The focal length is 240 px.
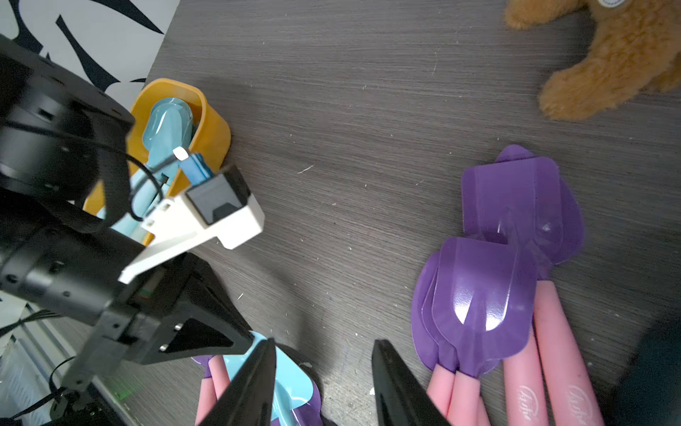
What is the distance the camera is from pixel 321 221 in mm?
289

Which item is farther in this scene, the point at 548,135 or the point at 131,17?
the point at 131,17

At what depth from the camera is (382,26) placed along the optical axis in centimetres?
31.9

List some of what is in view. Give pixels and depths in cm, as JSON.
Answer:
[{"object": "yellow storage box", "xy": [213, 128], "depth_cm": 32.3}, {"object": "blue shovel", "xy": [291, 376], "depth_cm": 24.9}]

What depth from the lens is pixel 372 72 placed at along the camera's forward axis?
309 mm

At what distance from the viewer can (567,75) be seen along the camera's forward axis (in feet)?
0.688

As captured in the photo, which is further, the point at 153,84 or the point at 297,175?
the point at 153,84

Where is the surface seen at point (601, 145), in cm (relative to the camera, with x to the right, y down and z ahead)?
(24.3, -5.8, 21.1)

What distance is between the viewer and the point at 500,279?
19.0 cm

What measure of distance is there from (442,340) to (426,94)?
245 mm

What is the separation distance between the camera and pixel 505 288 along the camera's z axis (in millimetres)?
188

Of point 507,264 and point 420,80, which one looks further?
point 420,80

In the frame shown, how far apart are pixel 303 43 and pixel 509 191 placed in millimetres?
337

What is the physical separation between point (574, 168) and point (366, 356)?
254 mm

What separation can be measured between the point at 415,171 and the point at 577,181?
13.7 centimetres

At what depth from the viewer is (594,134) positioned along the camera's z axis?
0.703 ft

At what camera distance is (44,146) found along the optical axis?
0.129m

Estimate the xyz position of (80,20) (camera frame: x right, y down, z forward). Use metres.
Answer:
(-0.453, -0.333, 0.436)
